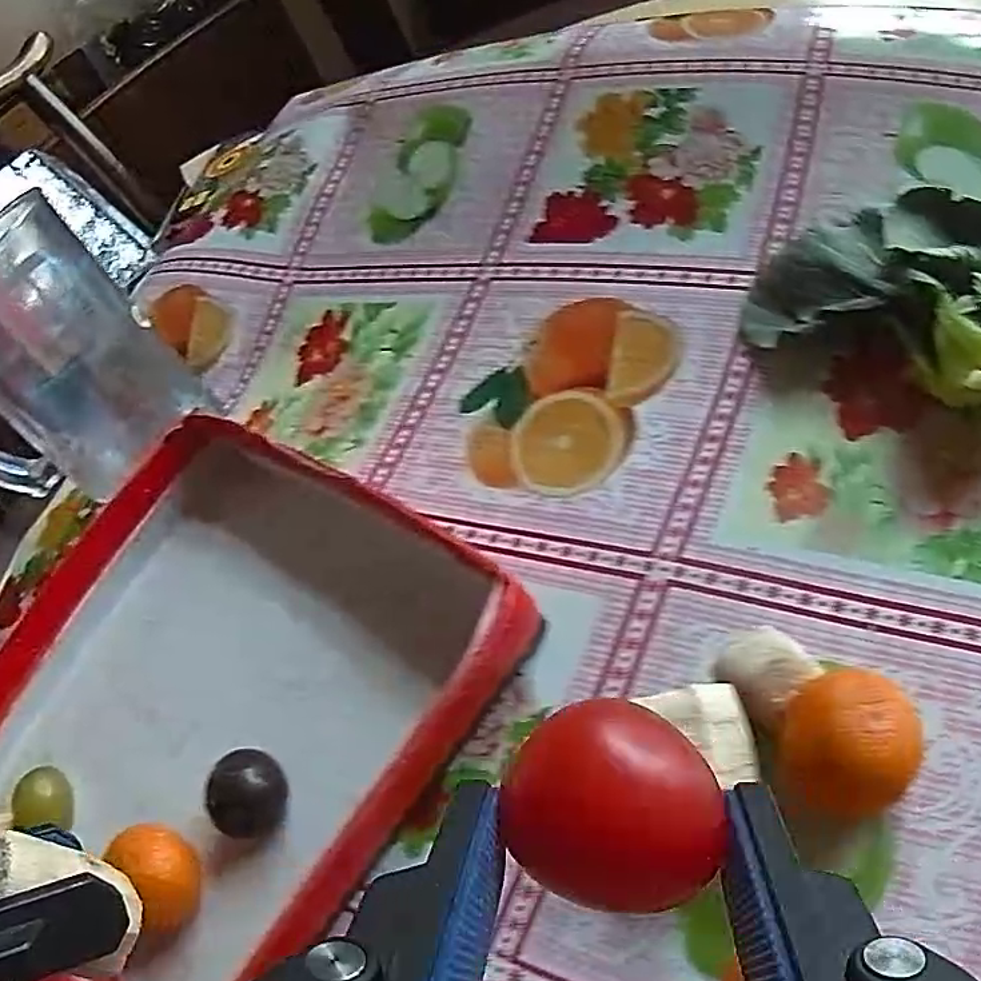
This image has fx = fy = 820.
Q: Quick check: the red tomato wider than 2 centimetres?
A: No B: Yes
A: B
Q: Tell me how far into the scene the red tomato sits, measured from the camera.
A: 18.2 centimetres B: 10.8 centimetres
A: B
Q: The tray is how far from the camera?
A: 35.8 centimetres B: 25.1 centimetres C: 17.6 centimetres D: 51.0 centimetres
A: B
